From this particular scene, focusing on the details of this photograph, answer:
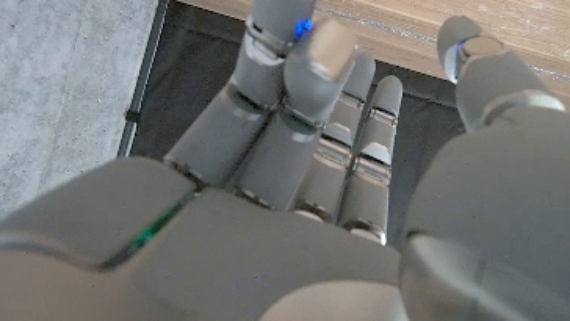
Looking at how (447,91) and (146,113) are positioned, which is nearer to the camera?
(447,91)

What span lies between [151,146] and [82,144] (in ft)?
0.446

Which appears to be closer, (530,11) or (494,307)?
(494,307)

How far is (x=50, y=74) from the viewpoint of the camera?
2.172 feet

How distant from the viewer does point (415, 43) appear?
0.526 m

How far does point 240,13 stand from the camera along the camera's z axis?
0.714 metres

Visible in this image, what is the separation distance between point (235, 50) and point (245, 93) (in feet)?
2.408

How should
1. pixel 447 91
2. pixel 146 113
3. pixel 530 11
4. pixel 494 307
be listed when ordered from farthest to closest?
pixel 146 113 > pixel 447 91 > pixel 530 11 > pixel 494 307

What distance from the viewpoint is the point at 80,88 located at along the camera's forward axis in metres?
0.735

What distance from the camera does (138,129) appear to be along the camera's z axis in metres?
0.890

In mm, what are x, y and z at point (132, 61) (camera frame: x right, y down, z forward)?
(-342, -213, 850)

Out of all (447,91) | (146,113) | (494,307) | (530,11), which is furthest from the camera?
(146,113)

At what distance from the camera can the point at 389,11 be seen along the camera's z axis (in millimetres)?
430

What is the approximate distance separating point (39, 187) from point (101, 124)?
0.162 metres

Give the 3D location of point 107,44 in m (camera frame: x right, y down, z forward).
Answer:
(-0.354, -0.222, 0.760)

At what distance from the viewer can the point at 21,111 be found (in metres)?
0.635

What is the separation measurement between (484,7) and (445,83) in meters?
0.421

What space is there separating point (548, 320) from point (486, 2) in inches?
14.11

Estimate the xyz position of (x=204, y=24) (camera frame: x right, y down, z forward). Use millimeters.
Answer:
(-180, -293, 822)

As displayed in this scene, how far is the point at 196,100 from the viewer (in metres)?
0.843

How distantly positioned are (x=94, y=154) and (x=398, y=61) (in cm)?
67.9

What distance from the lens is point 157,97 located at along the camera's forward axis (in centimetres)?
87.2
